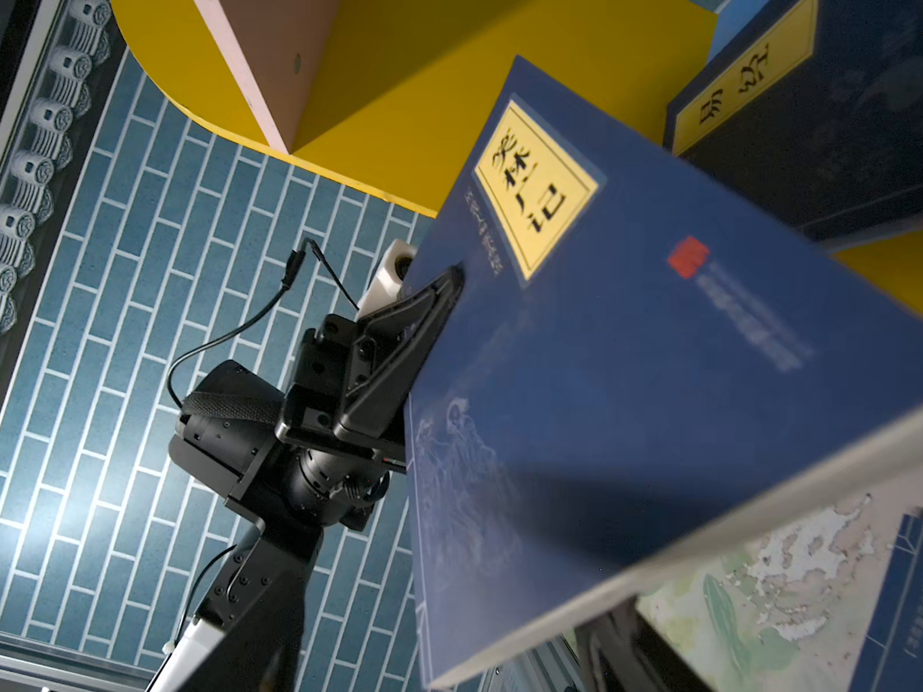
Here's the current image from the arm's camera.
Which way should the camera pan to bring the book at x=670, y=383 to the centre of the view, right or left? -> right
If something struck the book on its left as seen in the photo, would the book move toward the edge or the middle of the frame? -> the edge
